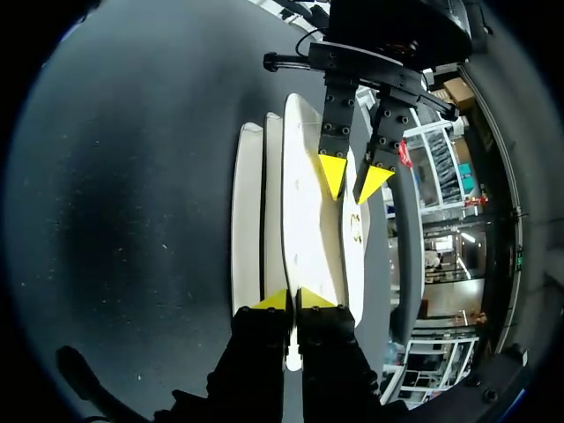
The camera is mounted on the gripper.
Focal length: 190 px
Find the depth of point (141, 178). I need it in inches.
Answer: 3.5in
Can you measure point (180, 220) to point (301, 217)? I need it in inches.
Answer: 3.2in
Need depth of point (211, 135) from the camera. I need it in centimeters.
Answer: 13.1cm
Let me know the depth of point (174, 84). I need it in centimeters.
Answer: 10.3cm
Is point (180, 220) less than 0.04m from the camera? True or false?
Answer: false
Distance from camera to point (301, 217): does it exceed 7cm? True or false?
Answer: true
